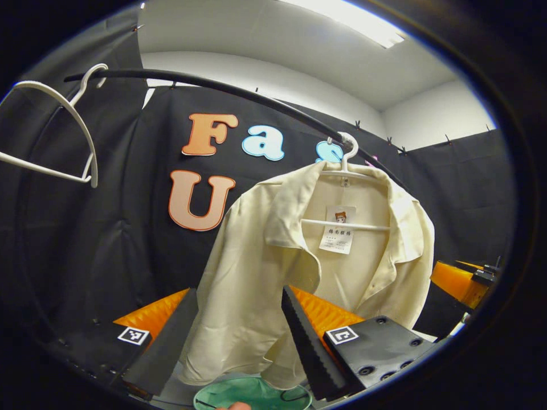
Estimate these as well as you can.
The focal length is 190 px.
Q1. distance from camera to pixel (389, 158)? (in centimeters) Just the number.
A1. 108.4

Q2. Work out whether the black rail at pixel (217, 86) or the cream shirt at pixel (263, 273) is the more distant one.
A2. cream shirt

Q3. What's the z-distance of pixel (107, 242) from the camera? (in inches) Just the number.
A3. 21.0

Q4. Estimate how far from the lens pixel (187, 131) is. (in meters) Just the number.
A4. 0.829

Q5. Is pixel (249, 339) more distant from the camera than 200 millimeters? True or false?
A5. True.

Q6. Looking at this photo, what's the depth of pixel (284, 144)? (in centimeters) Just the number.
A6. 96.6

